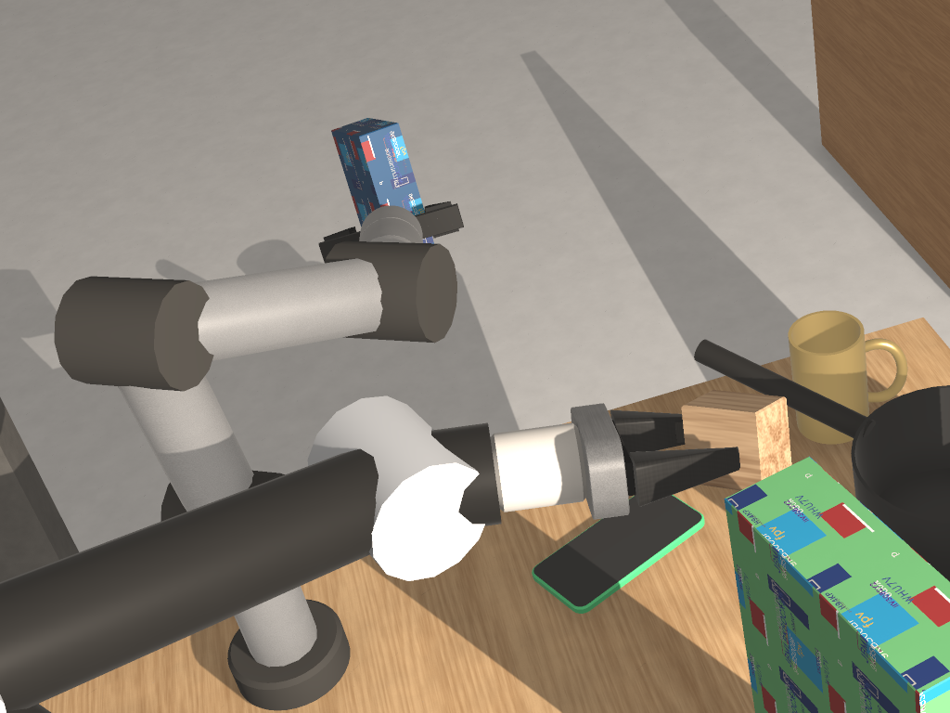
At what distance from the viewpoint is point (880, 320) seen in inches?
105.10

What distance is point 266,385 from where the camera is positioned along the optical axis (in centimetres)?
290.3

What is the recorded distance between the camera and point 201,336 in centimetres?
106.9

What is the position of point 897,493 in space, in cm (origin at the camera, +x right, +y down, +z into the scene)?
(37.5, 12.2, 131.9)

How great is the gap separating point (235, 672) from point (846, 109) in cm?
208.3

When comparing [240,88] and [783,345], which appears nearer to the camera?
[783,345]

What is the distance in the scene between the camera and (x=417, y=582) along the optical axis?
1360 millimetres

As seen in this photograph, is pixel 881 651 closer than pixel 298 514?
Yes

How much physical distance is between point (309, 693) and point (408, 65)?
113.11 inches

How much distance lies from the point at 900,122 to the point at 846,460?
1.488 m

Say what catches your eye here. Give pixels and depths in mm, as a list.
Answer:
- phone (616,551): 1327 mm

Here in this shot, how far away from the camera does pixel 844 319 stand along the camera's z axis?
1.375 meters

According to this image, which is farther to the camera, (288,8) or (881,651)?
(288,8)

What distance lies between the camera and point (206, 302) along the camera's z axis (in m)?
1.074

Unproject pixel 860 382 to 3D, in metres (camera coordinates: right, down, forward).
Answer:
(0.353, 0.023, 1.360)

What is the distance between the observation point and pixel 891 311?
2685 mm

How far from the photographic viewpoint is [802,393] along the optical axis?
1.297 m

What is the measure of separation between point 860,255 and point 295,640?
1.867m
